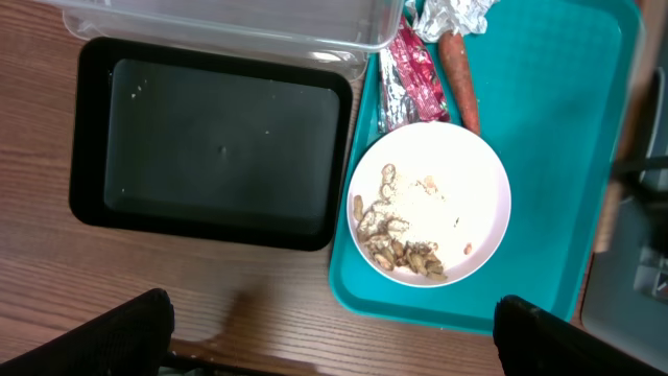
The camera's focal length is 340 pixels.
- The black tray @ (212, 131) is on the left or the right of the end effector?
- Left.
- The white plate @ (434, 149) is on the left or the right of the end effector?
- Right.
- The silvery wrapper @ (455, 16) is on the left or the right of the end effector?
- Right.
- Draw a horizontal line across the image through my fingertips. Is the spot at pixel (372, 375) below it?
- Yes.
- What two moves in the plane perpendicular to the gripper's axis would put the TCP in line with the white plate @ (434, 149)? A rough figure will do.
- Right 11 cm / down 6 cm.
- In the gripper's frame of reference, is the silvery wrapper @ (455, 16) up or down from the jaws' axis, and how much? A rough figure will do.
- Up 8 cm.
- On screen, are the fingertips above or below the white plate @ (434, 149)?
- Below.
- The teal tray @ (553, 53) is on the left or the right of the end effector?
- Right.
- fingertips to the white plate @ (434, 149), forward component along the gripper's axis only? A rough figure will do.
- 29 cm.
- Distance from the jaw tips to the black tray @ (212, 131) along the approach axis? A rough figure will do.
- 29 cm.
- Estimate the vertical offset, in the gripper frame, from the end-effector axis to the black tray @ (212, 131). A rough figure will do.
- Down 4 cm.
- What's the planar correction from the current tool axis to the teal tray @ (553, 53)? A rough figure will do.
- Right 25 cm / up 4 cm.
